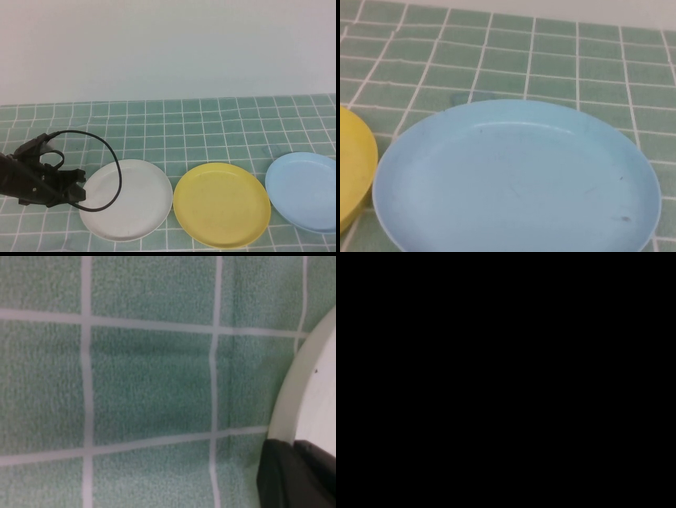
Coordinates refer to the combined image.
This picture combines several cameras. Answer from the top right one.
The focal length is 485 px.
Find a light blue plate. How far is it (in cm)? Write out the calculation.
Location: (516, 192)
Opposite edges: (372, 199), (661, 193)
Span in pixels = √((661 - 372)² + (199 - 193)²) = 289 px
Physical span ≈ 19.0 cm
Depth = focal length × physical span / span in pixels = 485 × 19.0 / 289 = 31.9 cm
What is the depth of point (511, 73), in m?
0.483
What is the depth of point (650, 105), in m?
0.458
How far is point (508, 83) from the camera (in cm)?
46.9
